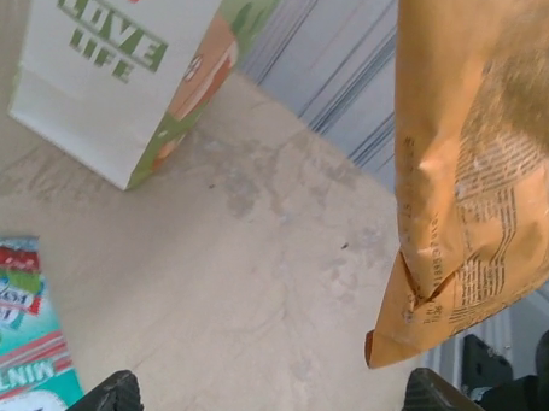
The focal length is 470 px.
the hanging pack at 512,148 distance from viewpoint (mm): 128
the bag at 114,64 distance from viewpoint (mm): 318
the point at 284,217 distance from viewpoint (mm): 484
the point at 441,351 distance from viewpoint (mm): 502
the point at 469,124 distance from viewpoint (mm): 117
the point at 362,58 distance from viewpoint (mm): 617
